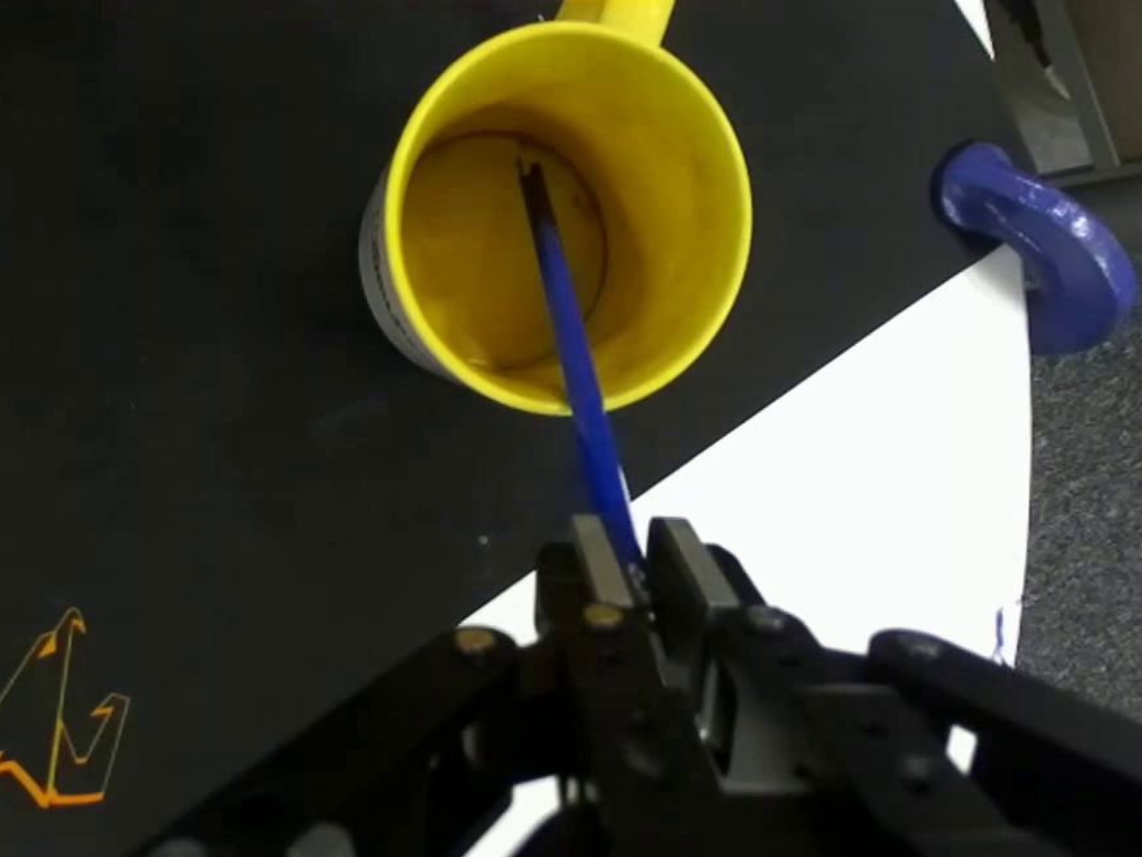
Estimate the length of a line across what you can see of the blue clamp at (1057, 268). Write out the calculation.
Physical span ≈ 8.4 cm
Endpoints: (975, 144), (1103, 339)
Span in the image = √((1103 - 975)² + (339 - 144)²) = 233 px
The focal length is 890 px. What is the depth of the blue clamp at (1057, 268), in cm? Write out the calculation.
Distance = focal length · physical span / span in the image = 890 · 8.4 / 233 = 32.1 cm
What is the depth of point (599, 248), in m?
0.280
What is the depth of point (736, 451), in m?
0.312
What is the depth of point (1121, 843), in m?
0.097
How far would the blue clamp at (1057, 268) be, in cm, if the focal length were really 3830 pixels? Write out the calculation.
Distance = focal length · physical span / span in the image = 3830 · 8.4 / 233 = 138.1 cm
